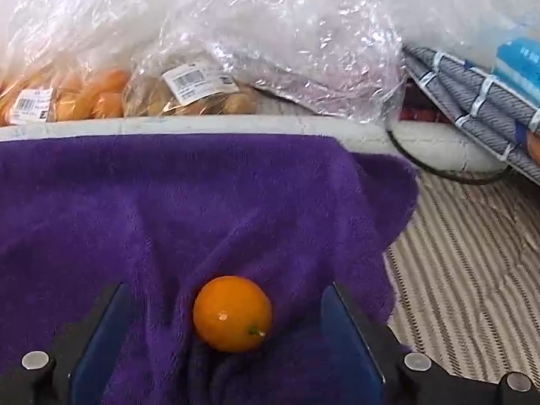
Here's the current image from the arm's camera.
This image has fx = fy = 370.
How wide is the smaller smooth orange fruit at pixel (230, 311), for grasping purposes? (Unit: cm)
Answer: I'd say 3.2 centimetres.
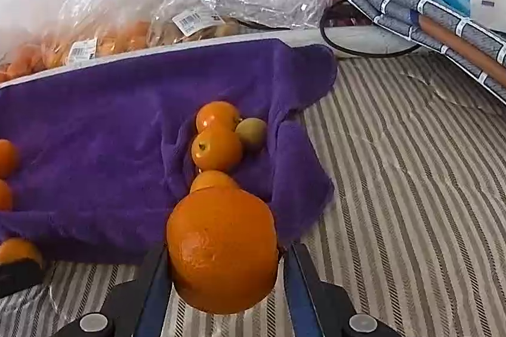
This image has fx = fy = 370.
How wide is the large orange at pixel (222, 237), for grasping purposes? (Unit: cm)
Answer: I'd say 3.4 centimetres.
